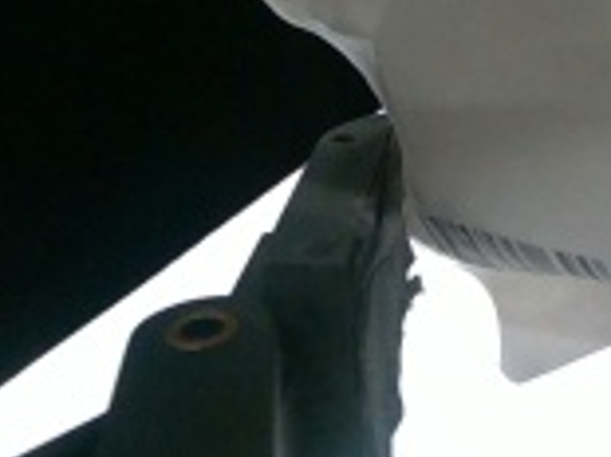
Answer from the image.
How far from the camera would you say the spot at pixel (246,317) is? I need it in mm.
74 millimeters

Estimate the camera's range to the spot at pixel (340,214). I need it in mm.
84 millimeters

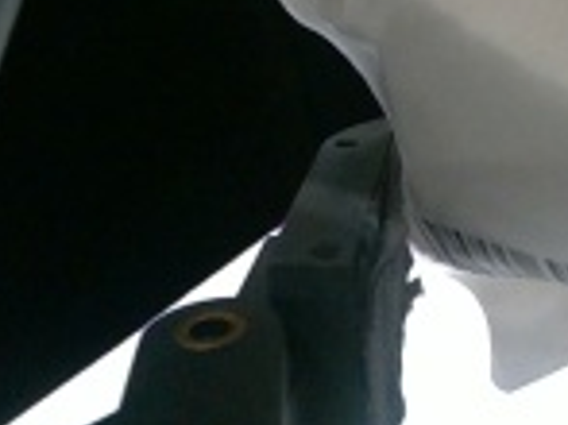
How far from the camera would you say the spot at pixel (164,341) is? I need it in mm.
75 millimeters

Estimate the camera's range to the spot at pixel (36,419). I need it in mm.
412 millimeters

